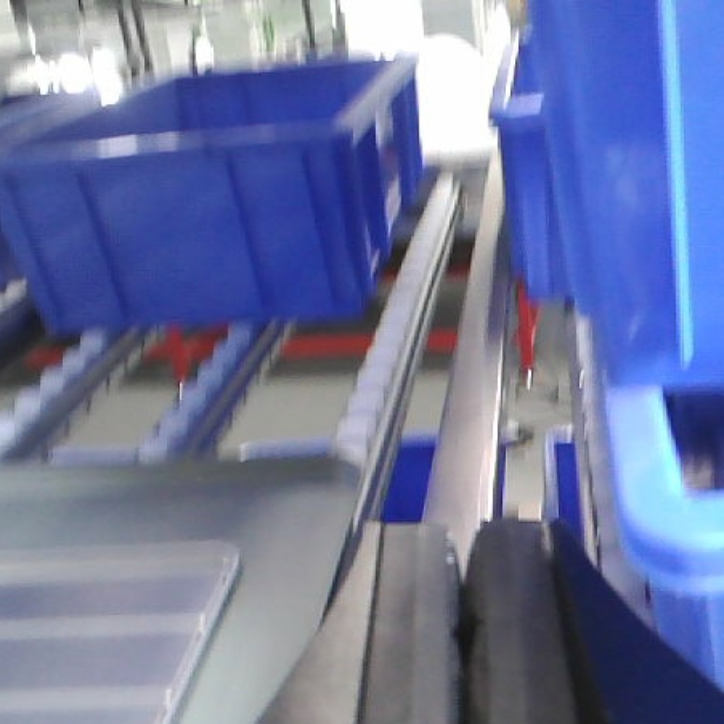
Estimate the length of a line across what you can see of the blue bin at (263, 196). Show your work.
Real size: about 47.1 cm
Opposite edges: (1, 224), (417, 180)
Size in the image = sqrt((417 - 1)^2 + (224 - 180)^2) = 418 px
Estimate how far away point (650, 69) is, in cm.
20.8
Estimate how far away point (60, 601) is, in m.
0.400
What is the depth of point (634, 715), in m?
0.068
